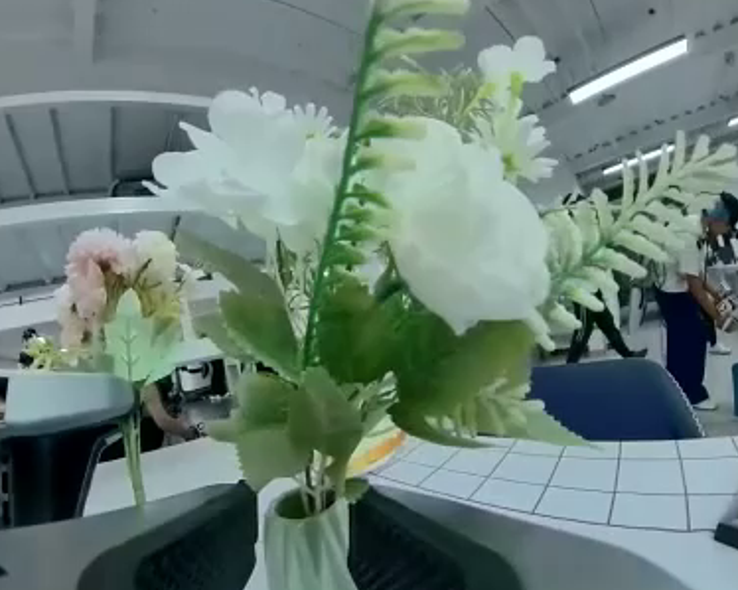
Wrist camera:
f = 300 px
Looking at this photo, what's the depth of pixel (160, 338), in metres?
About 0.189 metres.
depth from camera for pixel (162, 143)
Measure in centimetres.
97.3 centimetres.
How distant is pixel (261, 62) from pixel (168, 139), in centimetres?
They're about 127.3 centimetres apart.
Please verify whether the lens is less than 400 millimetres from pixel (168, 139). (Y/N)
N
